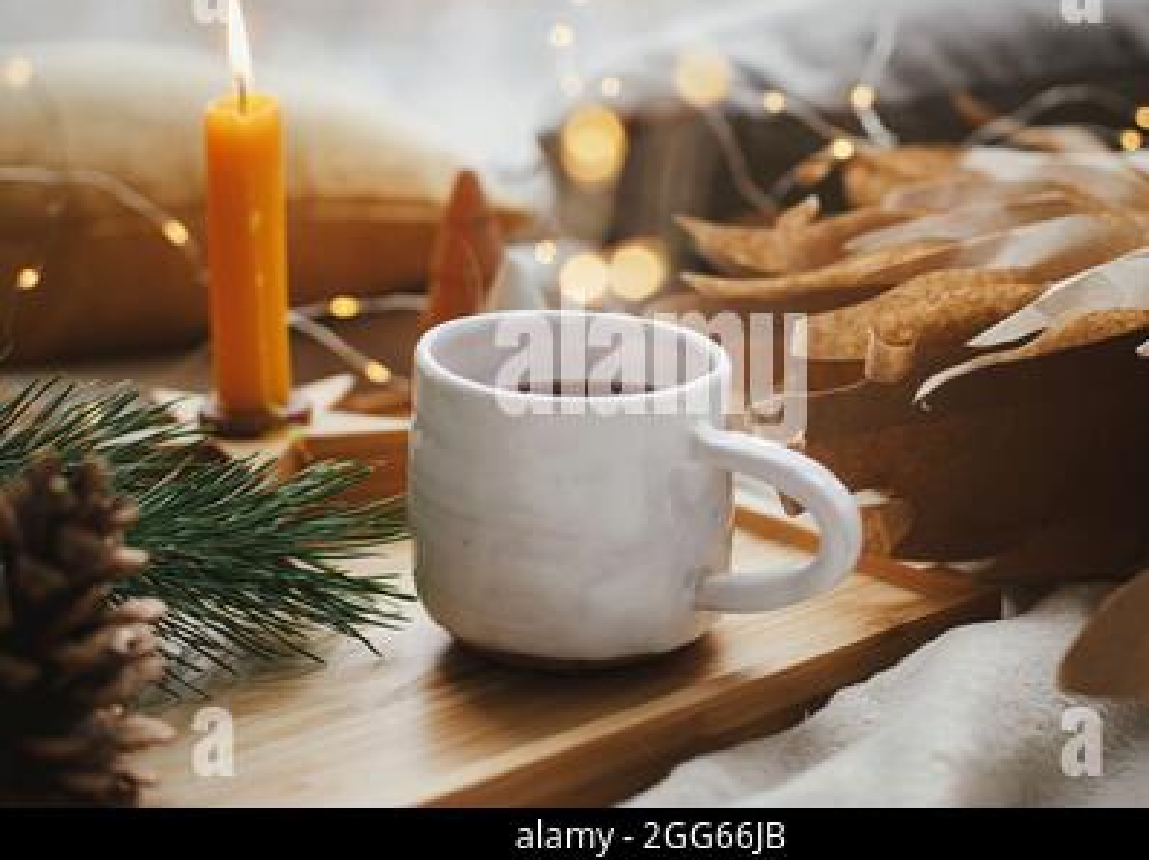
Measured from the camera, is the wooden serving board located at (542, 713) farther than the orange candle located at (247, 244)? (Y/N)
N.

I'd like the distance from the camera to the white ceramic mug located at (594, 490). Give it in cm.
Roughly 67.3 centimeters.

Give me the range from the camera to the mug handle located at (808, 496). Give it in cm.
Roughly 67.5 centimeters.

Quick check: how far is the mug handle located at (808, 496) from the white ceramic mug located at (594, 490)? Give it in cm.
Roughly 5.6 centimeters.

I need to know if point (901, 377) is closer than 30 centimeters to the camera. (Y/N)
N.

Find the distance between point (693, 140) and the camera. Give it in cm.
Roughly 105.2 centimeters.

